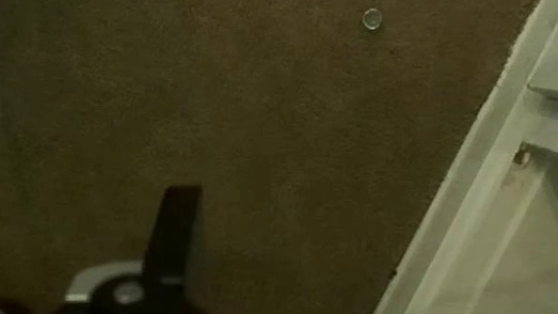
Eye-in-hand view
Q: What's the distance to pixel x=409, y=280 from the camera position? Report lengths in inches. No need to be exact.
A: Roughly 31 inches from the viewpoint.
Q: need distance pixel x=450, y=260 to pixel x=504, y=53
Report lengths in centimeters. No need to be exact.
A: Roughly 23 centimeters.
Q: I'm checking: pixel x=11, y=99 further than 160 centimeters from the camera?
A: No
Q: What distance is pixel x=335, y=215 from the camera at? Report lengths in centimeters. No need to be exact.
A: The camera is 84 centimeters from pixel x=335, y=215.
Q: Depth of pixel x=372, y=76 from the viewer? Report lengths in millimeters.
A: 807 millimeters from the camera.
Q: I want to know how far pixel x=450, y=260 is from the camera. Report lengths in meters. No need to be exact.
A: 0.73 meters from the camera.
